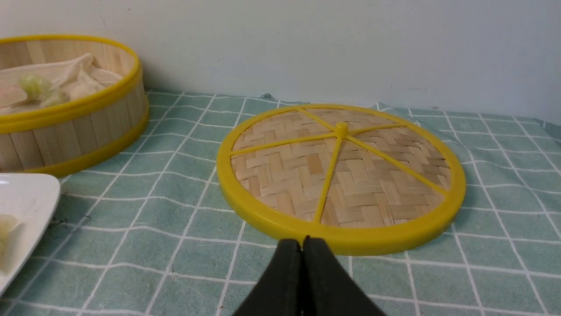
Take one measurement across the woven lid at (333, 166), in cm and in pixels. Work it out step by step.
Real size: about 22.4 cm
Edges: (231, 159), (450, 176)
Apparent size = sqrt((450 - 231)^2 + (176 - 159)^2) = 220 px
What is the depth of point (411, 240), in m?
0.34
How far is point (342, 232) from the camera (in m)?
0.33
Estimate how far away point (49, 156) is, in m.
0.39
